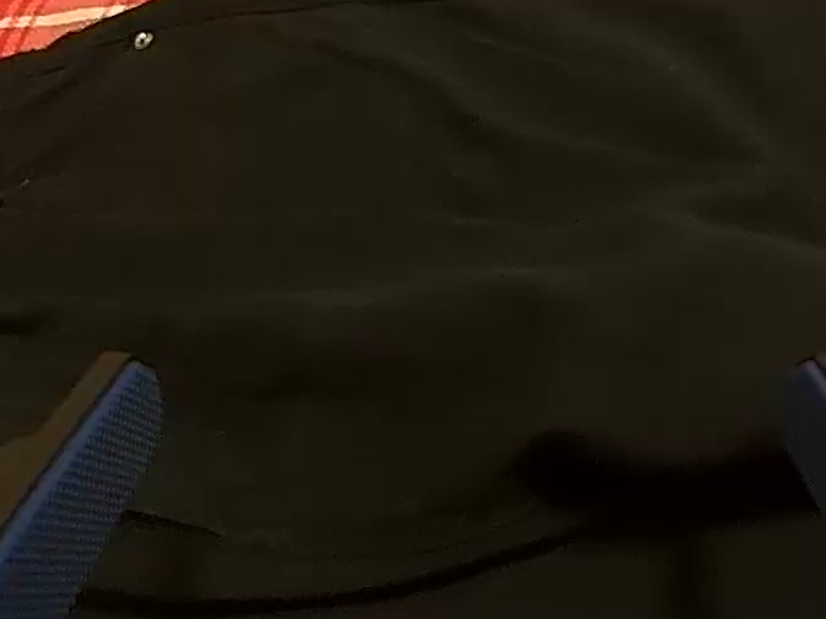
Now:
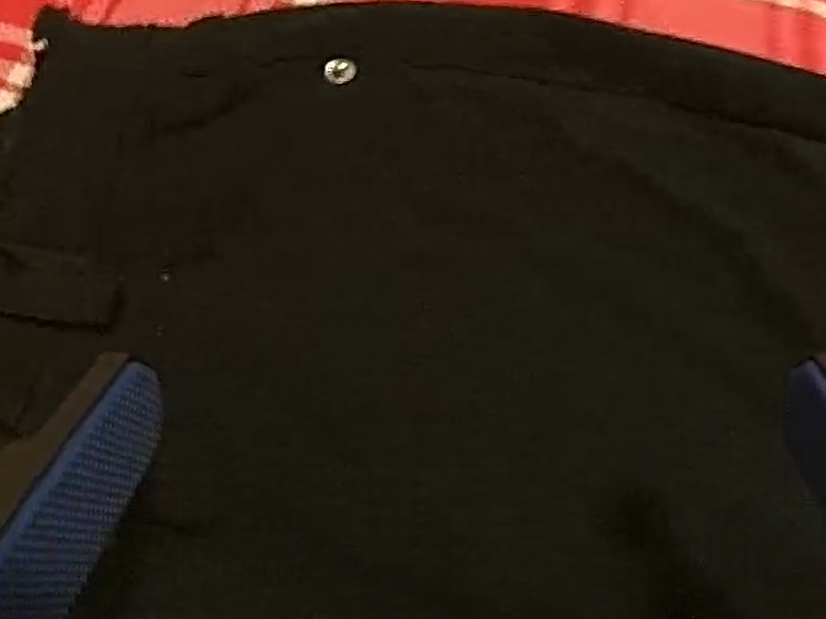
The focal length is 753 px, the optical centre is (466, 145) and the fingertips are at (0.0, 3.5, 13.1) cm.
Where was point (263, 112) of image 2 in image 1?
[99, 81]
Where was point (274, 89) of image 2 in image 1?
[106, 63]
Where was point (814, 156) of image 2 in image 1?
[503, 5]
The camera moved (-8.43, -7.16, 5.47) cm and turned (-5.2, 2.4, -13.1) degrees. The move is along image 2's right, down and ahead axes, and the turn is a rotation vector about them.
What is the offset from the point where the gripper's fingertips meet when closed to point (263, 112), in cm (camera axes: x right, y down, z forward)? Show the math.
Same point in image 1: (99, 81)
Lens distortion: too large to triangulate
Depth ≈ 18.9 cm
Right of the camera = (x − centre x) × depth ÷ focal length = (263 − 466) × 18.9 ÷ 753 = -5.1 cm
Down from the camera = (y − centre y) × depth ÷ focal length = (112 − 145) × 18.9 ÷ 753 = -0.8 cm
From the fingertips = (right, down, depth) − fingertips = (-5.1, -0.8, 18.9) − (0.0, 3.5, 13.1) = (-5.1, -4.3, 5.8) cm
Between the fingers? no
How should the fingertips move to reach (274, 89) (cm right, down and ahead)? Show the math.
Same point in image 1: (106, 63)
Lens distortion: too large to triangulate
Depth ≈ 19.5 cm
Right of the camera = (x − centre x) × depth ÷ focal length = (274 − 466) × 19.5 ÷ 753 = -5.0 cm
Down from the camera = (y − centre y) × depth ÷ focal length = (89 − 145) × 19.5 ÷ 753 = -1.5 cm
From the fingertips = (right, down, depth) − fingertips = (-5.0, -1.5, 19.5) − (0.0, 3.5, 13.1) = (-5.0, -5.0, 6.4) cm
Between the fingers? no
